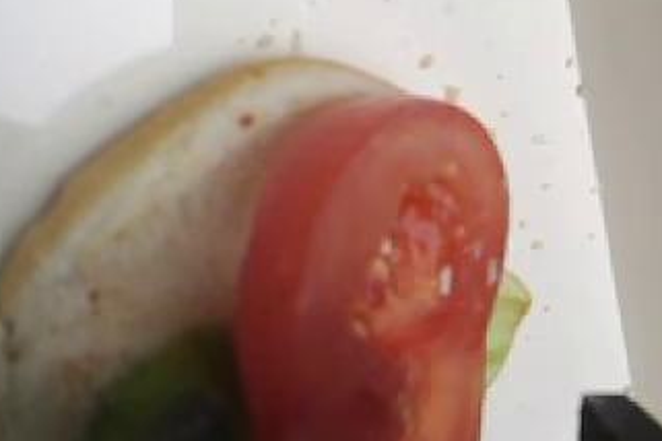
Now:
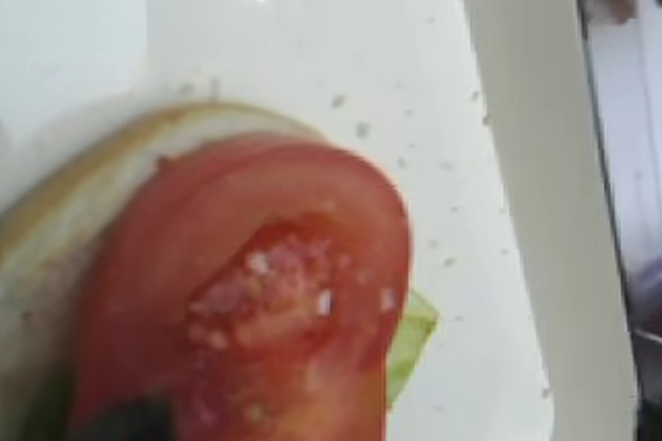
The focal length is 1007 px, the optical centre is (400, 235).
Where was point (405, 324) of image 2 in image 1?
[500, 306]
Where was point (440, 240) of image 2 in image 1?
[526, 222]
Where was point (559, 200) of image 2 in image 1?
[657, 182]
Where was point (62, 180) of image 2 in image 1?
[134, 141]
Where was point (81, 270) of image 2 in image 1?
[155, 244]
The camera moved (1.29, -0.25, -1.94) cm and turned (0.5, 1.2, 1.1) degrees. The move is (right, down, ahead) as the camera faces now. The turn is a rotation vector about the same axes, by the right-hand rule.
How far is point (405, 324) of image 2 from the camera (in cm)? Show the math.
In image 1: (500, 306)
Lens distortion: small
With the camera's turn undone = (500, 306) rotated by (-0.5, -1.2, -1.1) degrees = (480, 313)
Parallax in x = 480 - 405 = 75 px
Pixels from centre = 480 - 400 = 80 px
Depth = (focal length × move right - pixels from centre × move ahead) / parallax = (1007 × 1.29 - 80 × (-1.94)) / 75 = (1299.03 - (-155.2)) / 75 = 1454.23 / 75 = 19.4 cm
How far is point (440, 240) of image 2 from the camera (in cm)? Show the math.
In image 1: (526, 222)
Lens distortion: small
With the camera's turn undone = (526, 222) rotated by (-0.5, -1.2, -1.1) degrees = (504, 229)
Parallax in x = 504 - 440 = 64 px
Pixels from centre = 504 - 400 = 104 px
Depth = (focal length × move right - pixels from centre × move ahead) / parallax = (1007 × 1.29 - 104 × (-1.94)) / 64 = (1299.03 - (-201.76)) / 64 = 1500.79 / 64 = 23.4 cm
